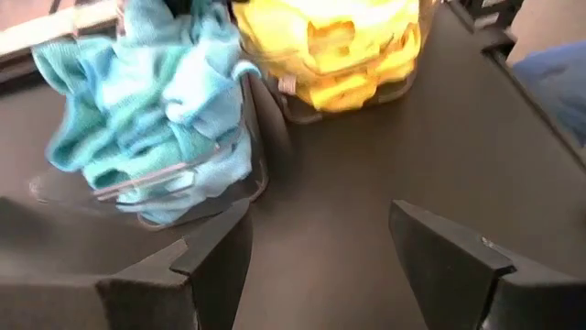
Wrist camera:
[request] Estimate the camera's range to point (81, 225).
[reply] 0.322 m
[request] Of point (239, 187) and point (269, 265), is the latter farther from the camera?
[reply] no
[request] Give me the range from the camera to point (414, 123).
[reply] 0.300 m
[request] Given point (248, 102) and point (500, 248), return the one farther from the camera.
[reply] point (248, 102)
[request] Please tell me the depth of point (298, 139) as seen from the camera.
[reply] 0.319 m
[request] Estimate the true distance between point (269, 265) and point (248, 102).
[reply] 0.194 m
